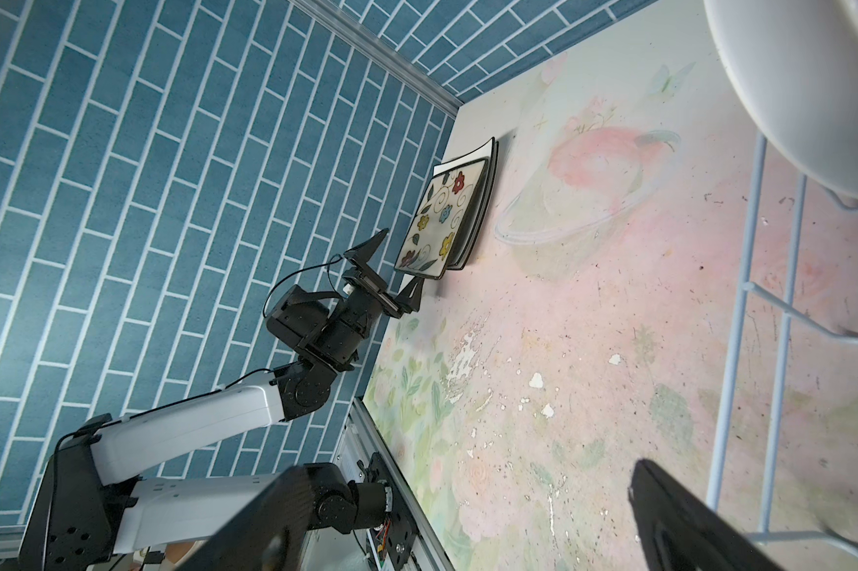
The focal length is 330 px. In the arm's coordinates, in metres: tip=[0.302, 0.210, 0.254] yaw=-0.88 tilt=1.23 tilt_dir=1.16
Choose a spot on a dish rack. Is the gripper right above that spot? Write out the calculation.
Dish rack: at (827, 539)
Going straight down, the gripper lands at: (744, 491)
Error right in the image ≈ 0.033 m
Error up in the image ≈ -0.022 m
Image right, in the arm's axes = (cos(yaw), sin(yaw)) = (cos(-0.88), sin(-0.88)) = (0.637, -0.771)
Image up, in the arm's axes = (-sin(yaw), cos(yaw)) = (0.771, 0.637)
Move = error right × image right + error up × image up = 0.033 × (0.637, -0.771) + (-0.022) × (0.771, 0.637) = (0.004, -0.039) m
Target = tip + move = (0.302, 0.210) + (0.004, -0.039) = (0.306, 0.171) m
Distance to move = √(0.004² + (-0.039)²) = 0.039 m
Lined up (within 0.02 m)? 0.039 ≥ 0.02, so no
